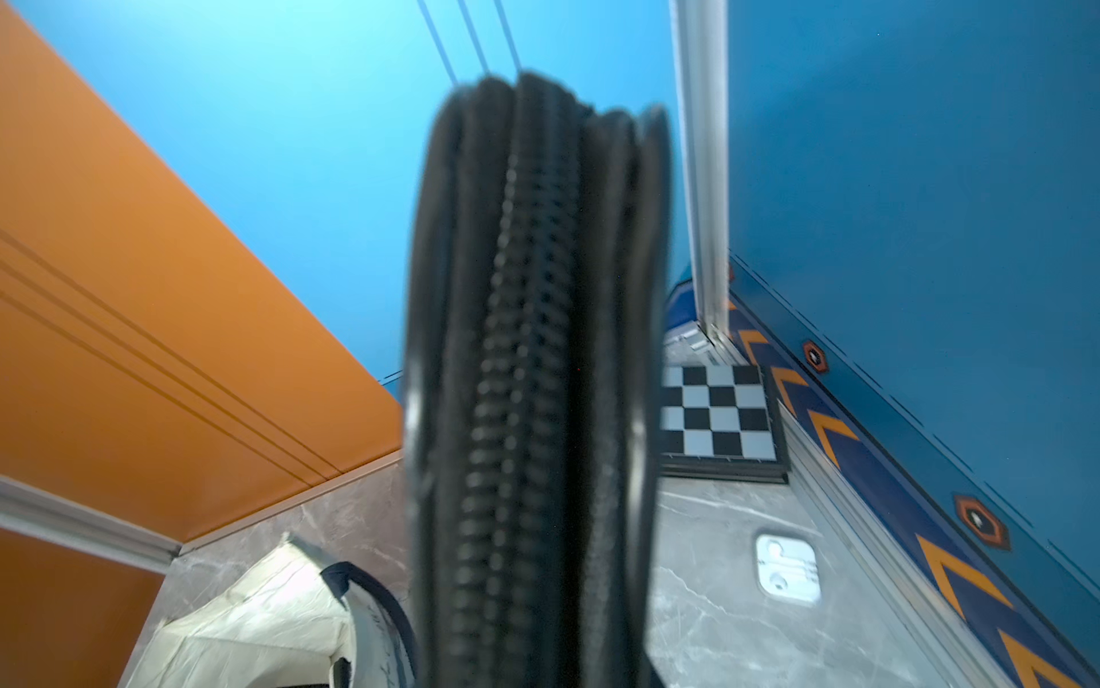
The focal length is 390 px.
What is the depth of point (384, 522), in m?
0.67
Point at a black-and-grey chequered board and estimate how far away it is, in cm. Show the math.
Location: (716, 405)
Edges: (722, 366), (723, 473)
Apparent size = √((723 - 722)² + (473 - 366)²) = 107 px
Physical size ≈ 15.2 cm
Depth = focal length · physical size / apparent size = 390 · 15.2 / 107 = 55.4 cm
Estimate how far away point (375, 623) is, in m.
0.37
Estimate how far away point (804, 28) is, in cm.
33.8
